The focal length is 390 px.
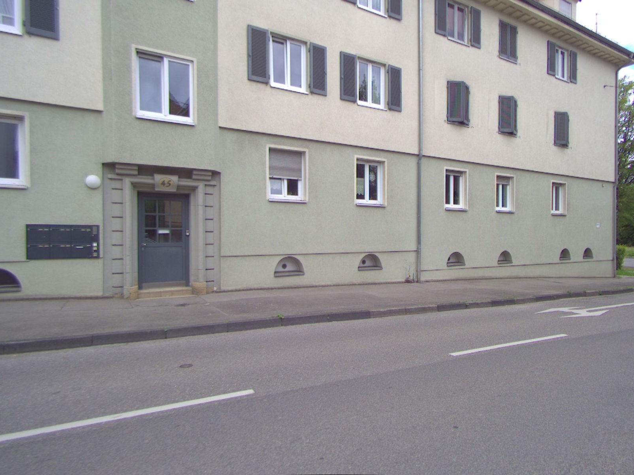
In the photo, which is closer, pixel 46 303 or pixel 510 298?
pixel 46 303

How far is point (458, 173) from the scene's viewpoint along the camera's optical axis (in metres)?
14.6

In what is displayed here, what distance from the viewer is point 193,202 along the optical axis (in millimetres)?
9831

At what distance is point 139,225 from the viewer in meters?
9.66

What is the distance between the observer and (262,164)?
10681 millimetres

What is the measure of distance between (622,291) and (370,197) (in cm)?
956

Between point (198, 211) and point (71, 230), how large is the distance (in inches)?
104

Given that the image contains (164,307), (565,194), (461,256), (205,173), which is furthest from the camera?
(565,194)

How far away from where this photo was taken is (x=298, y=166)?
11358 mm

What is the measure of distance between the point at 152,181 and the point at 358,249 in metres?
6.14

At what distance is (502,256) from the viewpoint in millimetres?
16080

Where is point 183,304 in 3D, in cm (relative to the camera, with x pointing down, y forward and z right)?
(137, 843, -282)

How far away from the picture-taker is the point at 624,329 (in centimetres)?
679

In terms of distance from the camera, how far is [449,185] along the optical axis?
1438 cm

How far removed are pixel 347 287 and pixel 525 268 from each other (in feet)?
31.8

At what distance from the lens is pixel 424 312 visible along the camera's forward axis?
863cm

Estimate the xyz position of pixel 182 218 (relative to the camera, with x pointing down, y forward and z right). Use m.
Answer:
(-0.47, 10.09, -3.41)

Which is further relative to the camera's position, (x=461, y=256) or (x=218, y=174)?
(x=461, y=256)

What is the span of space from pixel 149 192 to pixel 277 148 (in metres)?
3.54

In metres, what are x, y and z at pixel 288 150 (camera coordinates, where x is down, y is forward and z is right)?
(-2.40, 11.23, -0.81)

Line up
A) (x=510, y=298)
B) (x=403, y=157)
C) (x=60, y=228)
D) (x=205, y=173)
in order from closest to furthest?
(x=60, y=228) < (x=205, y=173) < (x=510, y=298) < (x=403, y=157)

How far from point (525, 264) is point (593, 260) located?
220 inches
